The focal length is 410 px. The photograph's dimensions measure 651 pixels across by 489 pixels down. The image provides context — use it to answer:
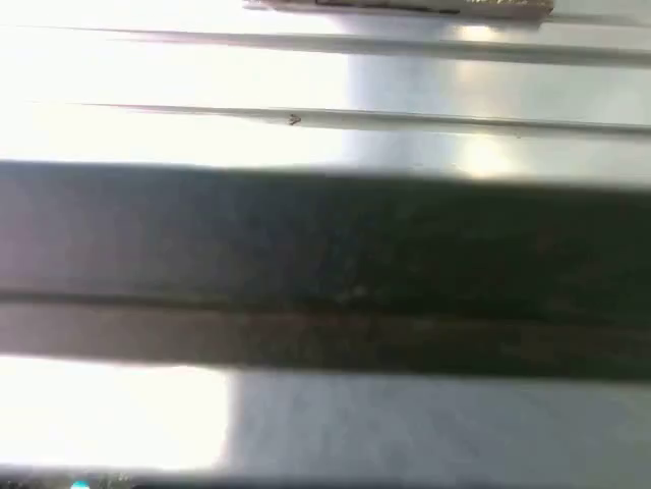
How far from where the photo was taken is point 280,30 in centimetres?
20.5

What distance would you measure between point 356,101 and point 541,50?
0.326ft

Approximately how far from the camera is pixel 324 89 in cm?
20.5

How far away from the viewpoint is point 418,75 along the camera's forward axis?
8.09 inches

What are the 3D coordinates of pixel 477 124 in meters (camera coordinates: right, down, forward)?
(0.078, -0.063, 0.203)

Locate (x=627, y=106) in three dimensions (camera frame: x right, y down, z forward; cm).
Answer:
(15.4, -7.2, 20.2)

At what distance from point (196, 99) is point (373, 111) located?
8.9 centimetres

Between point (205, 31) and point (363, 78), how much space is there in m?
0.084

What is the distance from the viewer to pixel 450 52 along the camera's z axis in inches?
8.11

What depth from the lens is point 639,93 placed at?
20.3cm

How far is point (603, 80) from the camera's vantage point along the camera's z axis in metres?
0.204

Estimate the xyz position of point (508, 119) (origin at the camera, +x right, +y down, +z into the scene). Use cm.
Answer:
(9.3, -6.5, 20.3)

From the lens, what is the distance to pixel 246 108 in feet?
0.663

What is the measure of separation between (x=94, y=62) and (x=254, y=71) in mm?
81

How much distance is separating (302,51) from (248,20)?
0.032m

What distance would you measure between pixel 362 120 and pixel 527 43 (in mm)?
95

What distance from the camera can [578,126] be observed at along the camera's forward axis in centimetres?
20.2

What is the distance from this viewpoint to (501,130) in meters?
0.202
